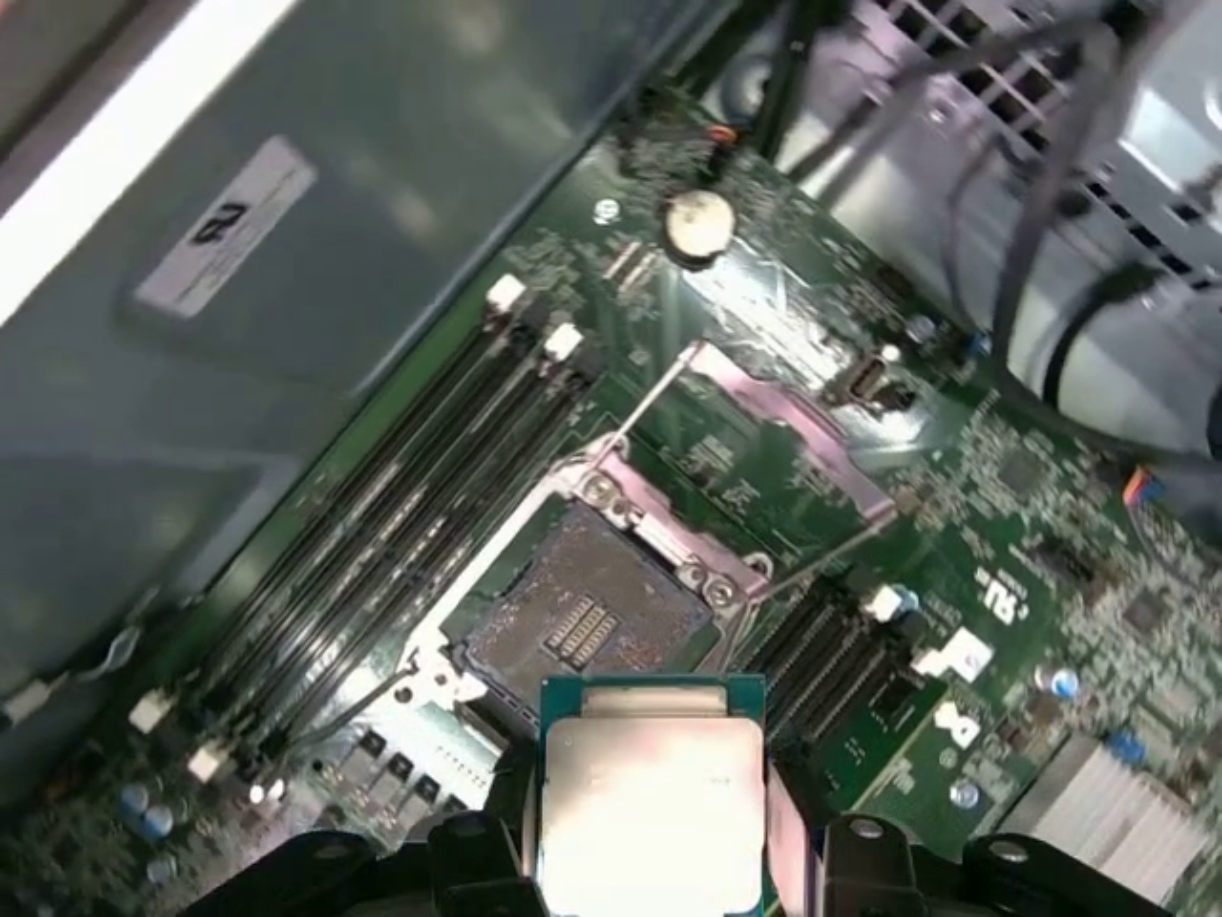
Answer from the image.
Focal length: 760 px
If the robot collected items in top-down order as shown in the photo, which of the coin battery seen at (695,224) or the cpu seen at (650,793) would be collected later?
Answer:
the cpu
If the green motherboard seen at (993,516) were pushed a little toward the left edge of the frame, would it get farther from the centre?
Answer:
no
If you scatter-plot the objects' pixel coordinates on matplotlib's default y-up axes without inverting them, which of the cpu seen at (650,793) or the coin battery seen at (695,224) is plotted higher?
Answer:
the cpu
